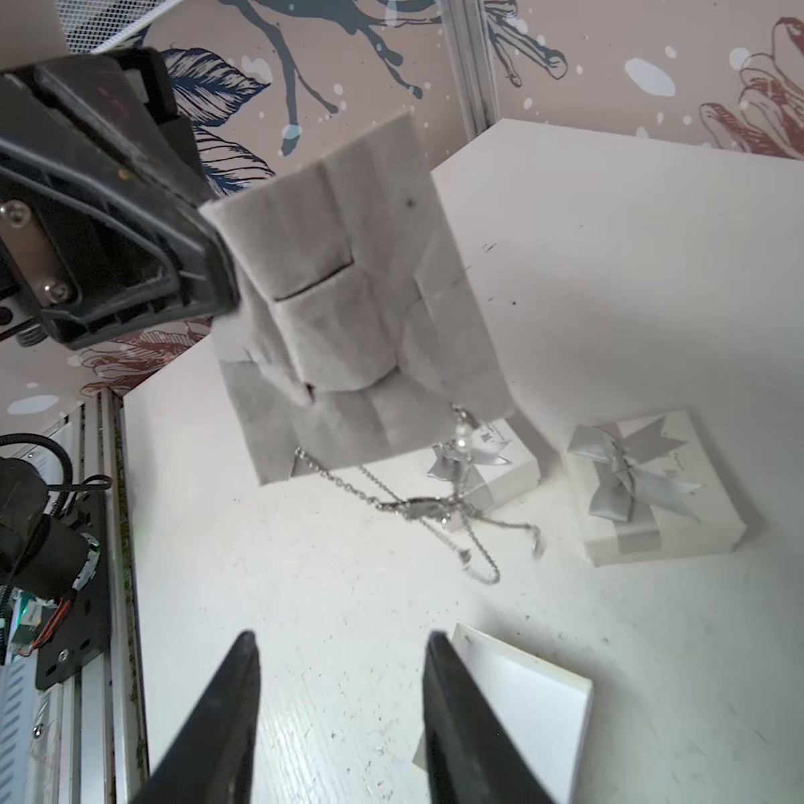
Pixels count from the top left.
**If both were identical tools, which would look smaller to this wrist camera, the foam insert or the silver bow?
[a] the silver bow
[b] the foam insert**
a

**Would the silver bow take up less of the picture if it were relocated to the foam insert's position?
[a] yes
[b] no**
b

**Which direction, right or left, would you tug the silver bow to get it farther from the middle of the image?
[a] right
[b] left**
a

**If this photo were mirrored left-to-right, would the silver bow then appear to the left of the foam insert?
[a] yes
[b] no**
a

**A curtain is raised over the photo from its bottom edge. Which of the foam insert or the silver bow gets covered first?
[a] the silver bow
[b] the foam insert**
a

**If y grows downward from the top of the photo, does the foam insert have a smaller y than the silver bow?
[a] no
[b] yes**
b

